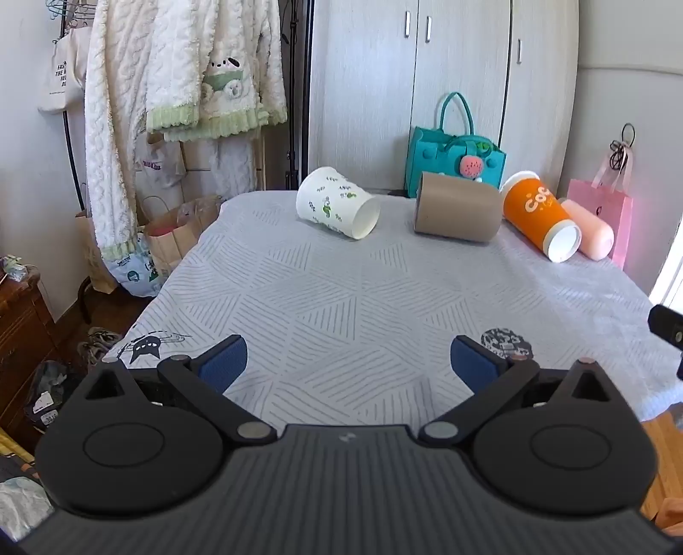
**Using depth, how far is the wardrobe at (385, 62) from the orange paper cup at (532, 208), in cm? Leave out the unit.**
76.5

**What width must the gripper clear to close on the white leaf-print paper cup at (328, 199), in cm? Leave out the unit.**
5.8

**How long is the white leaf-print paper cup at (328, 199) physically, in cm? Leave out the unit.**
9.7

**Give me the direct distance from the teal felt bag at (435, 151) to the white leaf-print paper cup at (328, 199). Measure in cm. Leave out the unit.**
61.0

